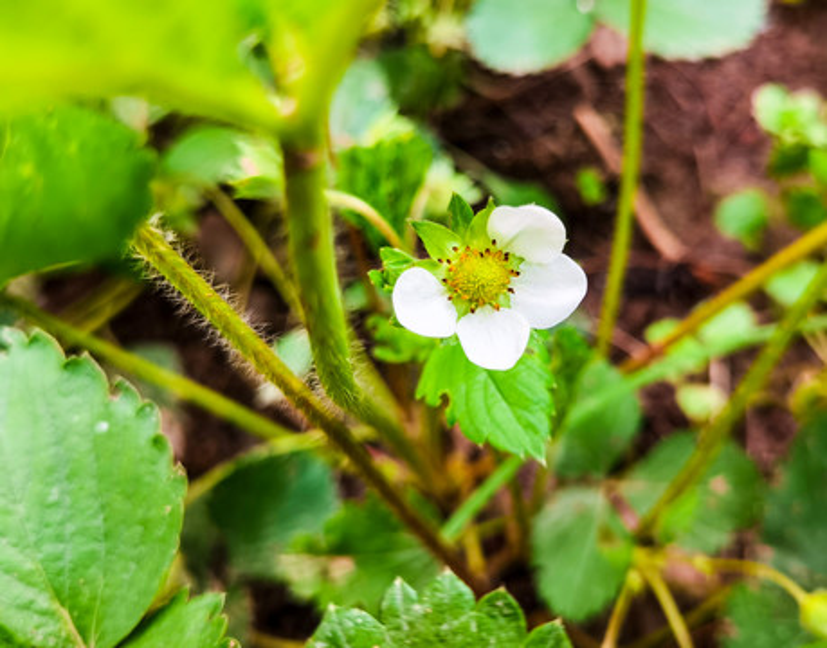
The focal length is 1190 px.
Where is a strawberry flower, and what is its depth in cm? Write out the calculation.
Pixel: (490, 283)
Edges: (397, 315), (568, 258)
Span in pixels = sqrt((568 - 397)**2 + (315 - 258)**2) = 180 px
True span ~ 2.4 cm
Depth = focal length * true span / span in pixels = 1190 * 2.4 / 180 = 15.9 cm
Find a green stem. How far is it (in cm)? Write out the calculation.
Pixel: (287, 386)
Edges: (139, 231), (478, 591)
Span in pixels = sqrt((478 - 139)**2 + (591 - 231)**2) = 494 px
True span ~ 5.9 cm
Depth = focal length * true span / span in pixels = 1190 * 5.9 / 494 = 14.2 cm
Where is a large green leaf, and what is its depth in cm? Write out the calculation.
Pixel: (701, 501)
Edges: (627, 477), (759, 508)
Span in pixels = sqrt((759 - 627)**2 + (508 - 477)**2) = 136 px
True span ~ 2.7 cm
Depth = focal length * true span / span in pixels = 1190 * 2.7 / 136 = 23.6 cm
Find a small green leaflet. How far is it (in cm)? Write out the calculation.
Pixel: (494, 398)
Edges: (424, 369), (550, 423)
Span in pixels = sqrt((550 - 424)**2 + (423 - 369)**2) = 137 px
True span ~ 1.8 cm
Depth = focal length * true span / span in pixels = 1190 * 1.8 / 137 = 15.6 cm
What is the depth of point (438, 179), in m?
0.212
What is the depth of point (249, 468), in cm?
23.2
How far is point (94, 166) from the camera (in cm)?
12.4
